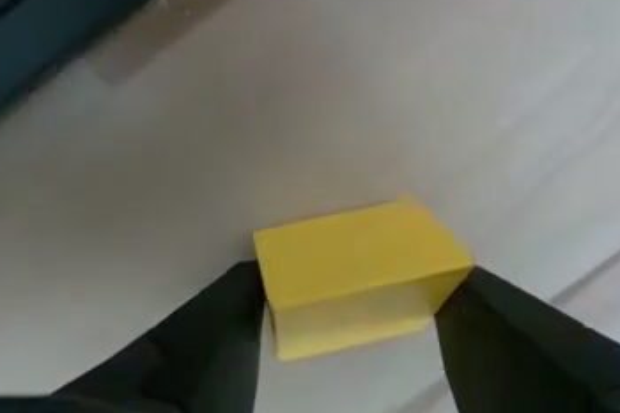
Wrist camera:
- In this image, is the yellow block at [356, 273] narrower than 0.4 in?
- No.
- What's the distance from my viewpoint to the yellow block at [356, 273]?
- Roughly 0.089 m.
